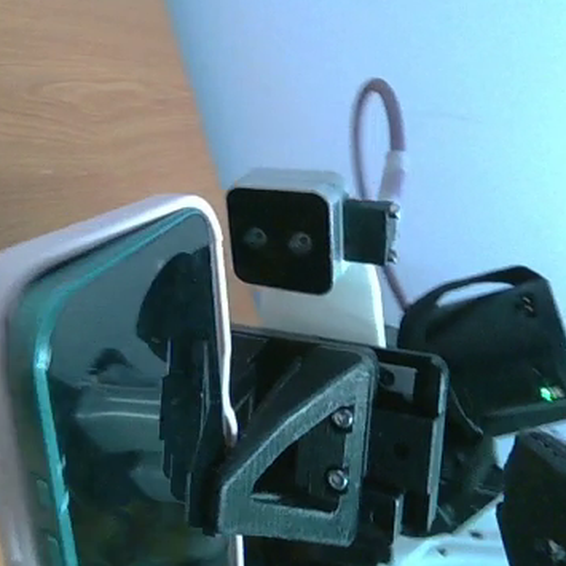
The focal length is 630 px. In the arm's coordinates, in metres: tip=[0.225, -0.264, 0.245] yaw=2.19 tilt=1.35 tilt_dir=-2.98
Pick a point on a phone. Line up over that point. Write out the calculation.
Phone: at (78, 319)
Where the gripper would land: (62, 495)
Error right in the image ≈ -0.015 m, after correcting for the viewing angle (in raw pixels, the point is right of the landing spot)
Error up in the image ≈ 0.024 m
Image right, in the arm's axes = (cos(yaw), sin(yaw)) = (cos(2.19), sin(2.19)) = (-0.580, 0.814)
Image up, in the arm's axes = (-sin(yaw), cos(yaw)) = (-0.814, -0.580)
Move = error right * image right + error up * image up = -0.015 * (-0.580, 0.814) + 0.024 * (-0.814, -0.580) = (-0.011, -0.026) m
Goal = tip + move = (0.225, -0.264) + (-0.011, -0.026) = (0.214, -0.290) m
Length of the move = sqrt((-0.011)^2 + (-0.026)^2) = 0.028 m
Lined up before the move (within 0.02 m)? 0.028 >= 0.02, so no
